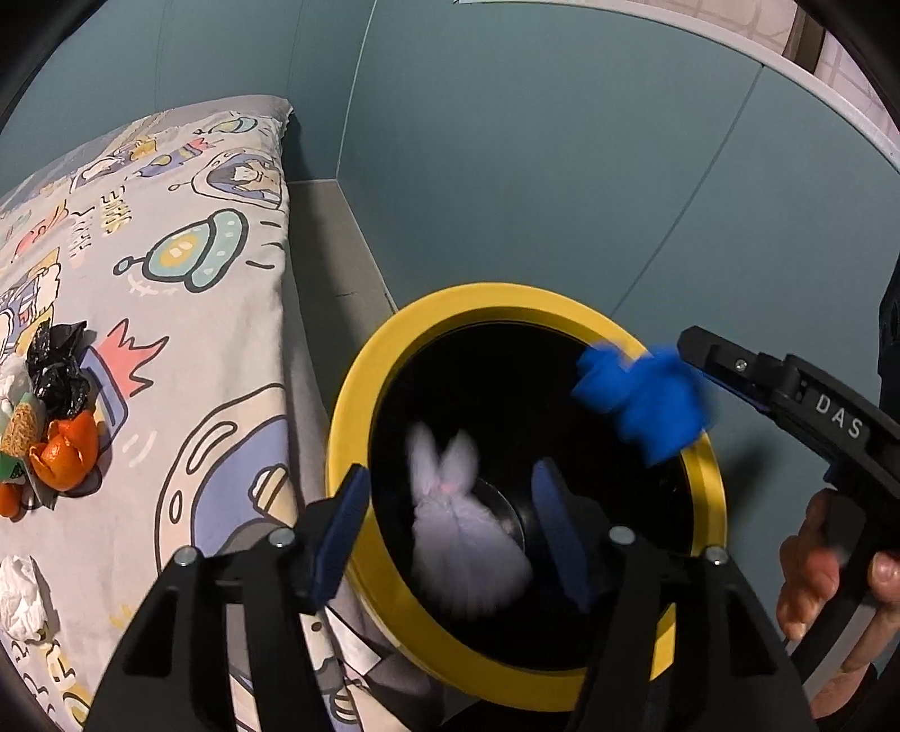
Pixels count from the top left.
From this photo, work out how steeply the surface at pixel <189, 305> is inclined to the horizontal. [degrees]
0
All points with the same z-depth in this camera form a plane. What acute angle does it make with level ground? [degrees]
43
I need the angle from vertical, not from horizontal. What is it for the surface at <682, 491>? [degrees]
3
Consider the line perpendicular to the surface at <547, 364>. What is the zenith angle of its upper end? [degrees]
73
